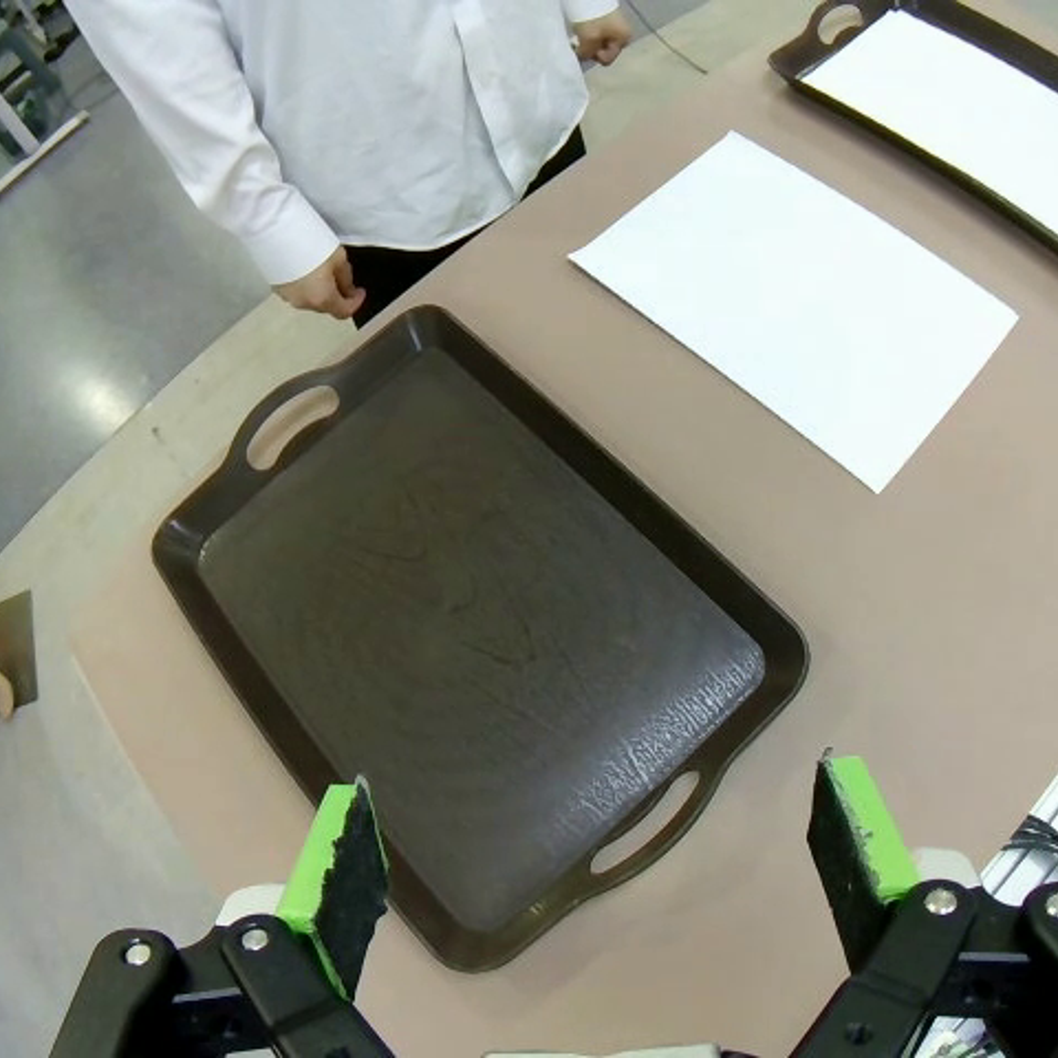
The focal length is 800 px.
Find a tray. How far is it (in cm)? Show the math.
Pixel: (450, 607)
Endpoints: (308, 793), (617, 463)
Size in pixels = sqrt((617 - 308)**2 + (793 - 463)**2) = 452 px
True size ~ 29.1 cm
Distance = focal length * true size / size in pixels = 800 * 29.1 / 452 = 51.5 cm
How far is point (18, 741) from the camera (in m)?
1.466
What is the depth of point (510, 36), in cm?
64.5
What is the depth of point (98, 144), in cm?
226.2
